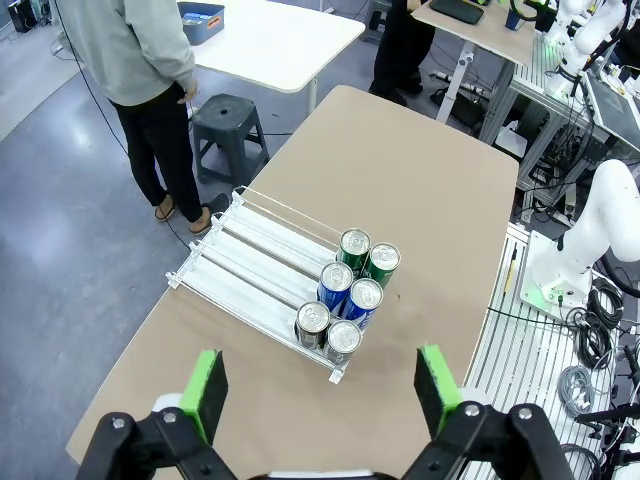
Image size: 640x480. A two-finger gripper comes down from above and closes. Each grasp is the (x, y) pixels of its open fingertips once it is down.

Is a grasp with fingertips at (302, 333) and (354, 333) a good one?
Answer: No

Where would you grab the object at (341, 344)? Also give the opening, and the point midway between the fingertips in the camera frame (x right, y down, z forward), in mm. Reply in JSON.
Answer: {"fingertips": [[336, 316], [367, 349]], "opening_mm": 73, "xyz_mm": [48, 143, 562]}

